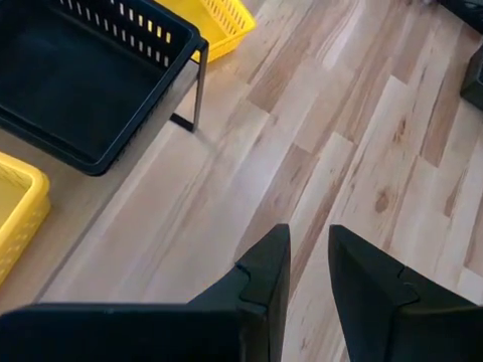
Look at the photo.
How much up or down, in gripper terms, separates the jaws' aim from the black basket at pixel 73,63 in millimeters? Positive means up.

+58

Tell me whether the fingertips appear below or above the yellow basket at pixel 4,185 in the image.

below

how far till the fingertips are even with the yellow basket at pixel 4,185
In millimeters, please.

97

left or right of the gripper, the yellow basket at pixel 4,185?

left

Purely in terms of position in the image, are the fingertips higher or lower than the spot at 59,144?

lower

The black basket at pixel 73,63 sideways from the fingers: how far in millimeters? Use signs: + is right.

-172

